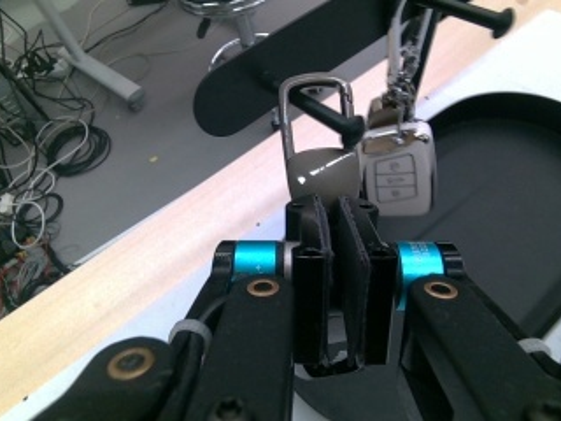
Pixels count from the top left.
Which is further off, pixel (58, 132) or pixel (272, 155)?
pixel (58, 132)
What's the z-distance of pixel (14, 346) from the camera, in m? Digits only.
0.303
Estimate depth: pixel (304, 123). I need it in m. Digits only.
0.389
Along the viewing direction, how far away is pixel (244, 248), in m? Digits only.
0.089
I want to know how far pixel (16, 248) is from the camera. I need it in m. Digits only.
1.129
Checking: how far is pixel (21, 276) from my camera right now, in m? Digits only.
1.074
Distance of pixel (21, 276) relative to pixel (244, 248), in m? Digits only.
1.227
